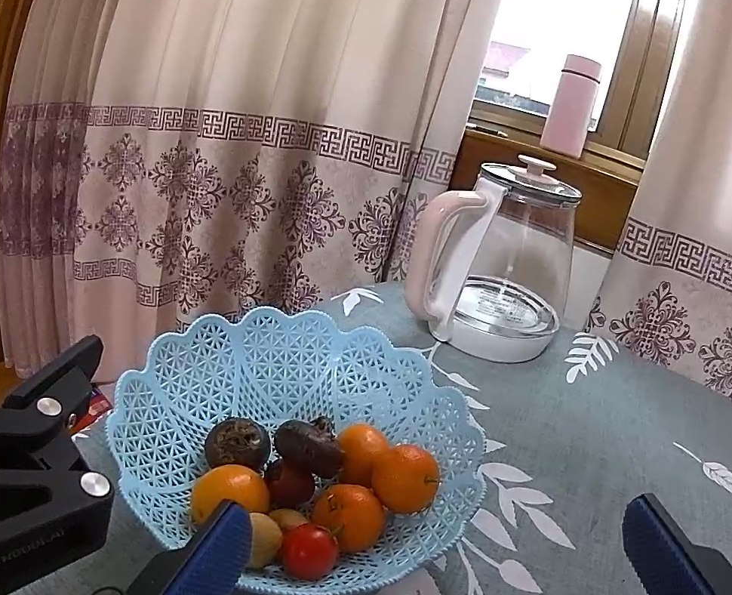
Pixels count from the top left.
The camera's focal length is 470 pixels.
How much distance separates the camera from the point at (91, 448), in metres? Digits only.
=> 0.253
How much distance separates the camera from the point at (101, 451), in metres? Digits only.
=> 0.252
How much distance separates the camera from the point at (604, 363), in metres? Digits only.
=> 0.494
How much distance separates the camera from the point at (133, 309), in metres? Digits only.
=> 1.090
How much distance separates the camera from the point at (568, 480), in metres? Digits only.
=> 0.306
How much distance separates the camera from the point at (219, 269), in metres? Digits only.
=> 0.863
